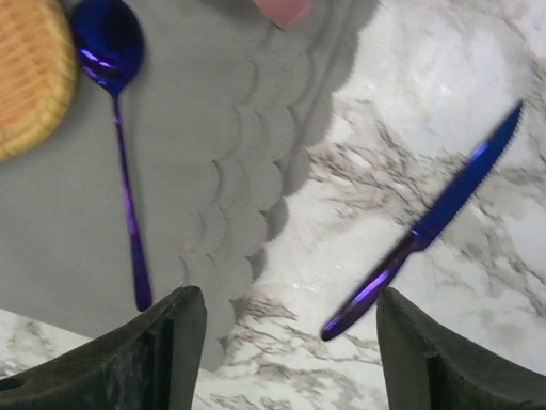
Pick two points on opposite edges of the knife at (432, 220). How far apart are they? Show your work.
Real size ≈ 20.3 cm
Edges: (329, 340), (519, 120)
Apparent size = √((519 − 329)² + (340 − 120)²) = 291 px
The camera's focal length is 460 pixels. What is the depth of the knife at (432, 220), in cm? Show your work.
Distance from the camera = focal length × real size ÷ apparent size = 460 × 20.3 ÷ 291 = 32.1 cm
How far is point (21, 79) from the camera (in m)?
0.276
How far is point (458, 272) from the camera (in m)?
0.340
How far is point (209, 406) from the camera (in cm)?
38.1
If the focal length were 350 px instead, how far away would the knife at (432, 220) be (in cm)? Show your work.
Distance from the camera = focal length × real size ÷ apparent size = 350 × 20.3 ÷ 291 = 24.4 cm
